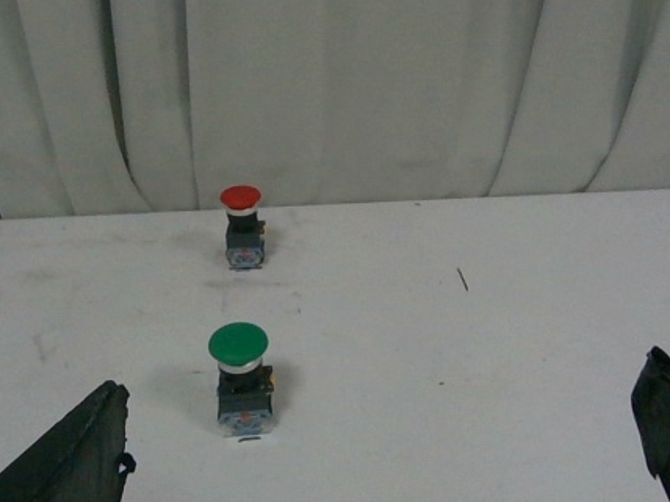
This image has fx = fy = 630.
The green button located at (237, 344) is approximately 36mm in width.
Between the red-capped button located at (237, 197) and the green button located at (237, 344), the one lying at greater depth is the red-capped button.
The distance from the green button located at (237, 344) to the red-capped button located at (237, 197) is 206mm.
